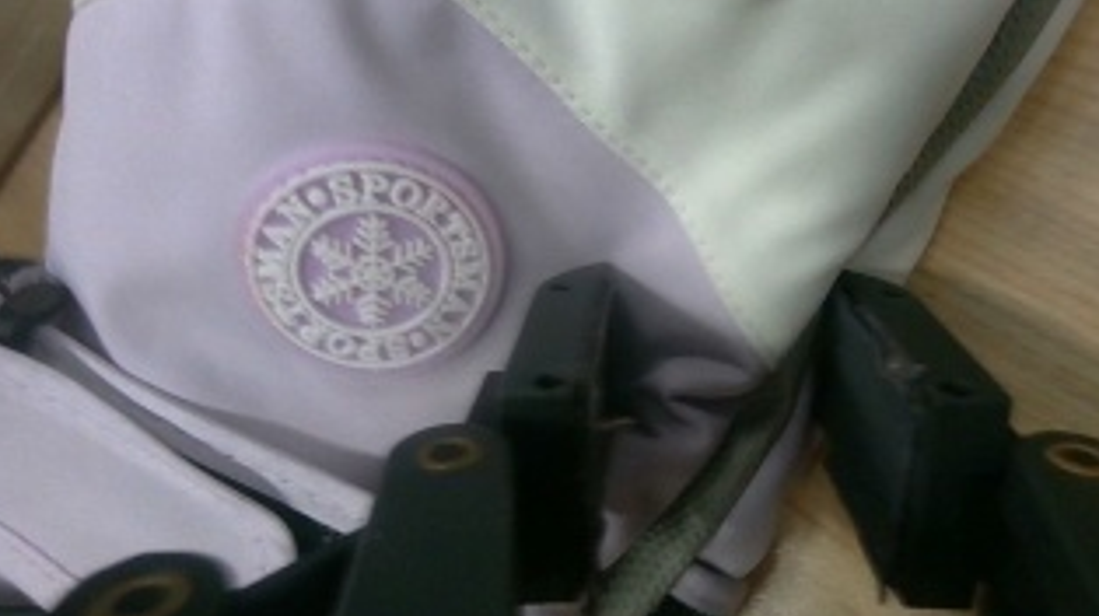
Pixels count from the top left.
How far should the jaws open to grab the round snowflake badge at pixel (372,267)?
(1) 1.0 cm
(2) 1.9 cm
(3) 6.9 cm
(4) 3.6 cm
4

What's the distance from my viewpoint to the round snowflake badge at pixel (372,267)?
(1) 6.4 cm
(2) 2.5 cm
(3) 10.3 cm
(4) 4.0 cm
3

